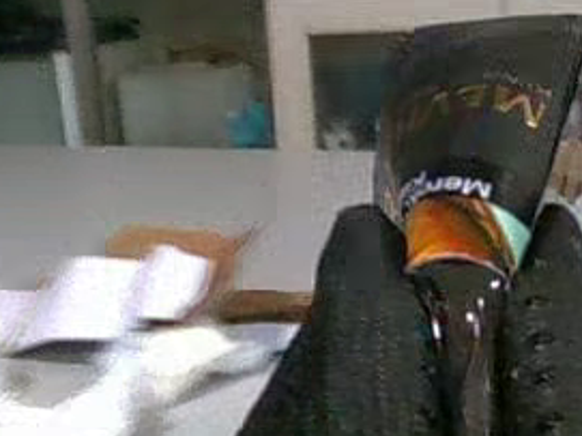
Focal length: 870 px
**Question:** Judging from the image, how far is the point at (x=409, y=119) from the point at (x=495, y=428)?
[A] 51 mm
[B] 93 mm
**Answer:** [A] 51 mm

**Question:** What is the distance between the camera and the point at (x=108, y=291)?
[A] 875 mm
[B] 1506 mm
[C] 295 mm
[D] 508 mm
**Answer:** [D] 508 mm

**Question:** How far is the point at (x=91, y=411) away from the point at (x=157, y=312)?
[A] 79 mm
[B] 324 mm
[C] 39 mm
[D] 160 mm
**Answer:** [A] 79 mm

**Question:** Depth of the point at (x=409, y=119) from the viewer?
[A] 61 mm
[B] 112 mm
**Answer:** [B] 112 mm

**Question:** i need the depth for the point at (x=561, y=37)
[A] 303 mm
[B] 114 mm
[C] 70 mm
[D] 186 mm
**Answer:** [B] 114 mm

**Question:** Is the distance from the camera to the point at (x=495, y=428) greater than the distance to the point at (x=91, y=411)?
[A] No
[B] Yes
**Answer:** [A] No

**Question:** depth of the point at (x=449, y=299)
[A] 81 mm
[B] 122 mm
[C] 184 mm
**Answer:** [A] 81 mm

